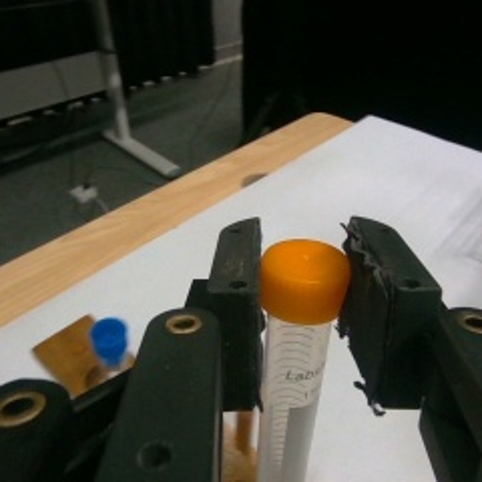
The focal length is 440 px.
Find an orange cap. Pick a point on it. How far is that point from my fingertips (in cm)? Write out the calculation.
Where the fingertips would meet: at (300, 270), depth: about 11.4 cm
Orange cap: at (304, 278), depth: about 8.4 cm
Ahead = object depth - fingertip depth = 8.4 - 11.4 = -3.0 cm
Right of the fingertips: about -0.2 cm
Down from the fingertips: about 0.0 cm
Straight-line distance = sqrt(ahead^2 + right^2 + down^2) = sqrt((-3.0)^2 + (-0.2)^2 + 0.0^2) = 3.0 cm
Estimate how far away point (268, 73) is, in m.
1.545
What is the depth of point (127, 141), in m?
1.854
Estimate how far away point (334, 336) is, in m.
0.352
